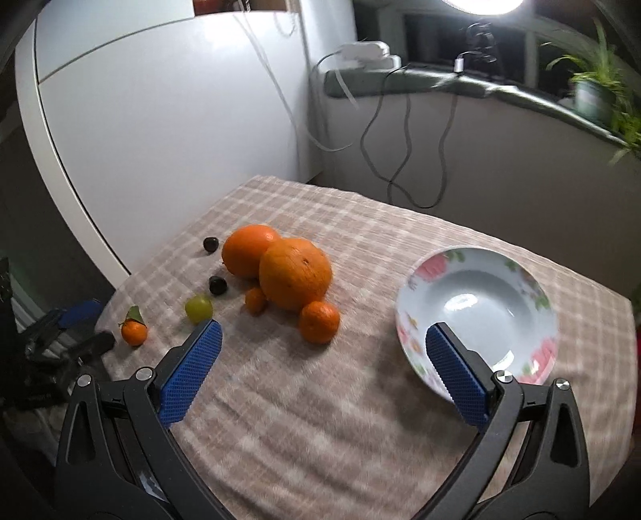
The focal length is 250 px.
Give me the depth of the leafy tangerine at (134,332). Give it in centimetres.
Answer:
Its depth is about 22.8 cm.
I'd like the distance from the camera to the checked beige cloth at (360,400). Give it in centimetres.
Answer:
Looks like 18.2 cm.
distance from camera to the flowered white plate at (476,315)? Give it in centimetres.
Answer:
That's 21.7 cm.
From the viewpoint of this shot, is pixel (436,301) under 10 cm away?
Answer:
no
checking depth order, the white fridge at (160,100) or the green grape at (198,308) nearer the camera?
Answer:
The nearer one is the green grape.
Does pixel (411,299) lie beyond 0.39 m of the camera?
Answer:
no
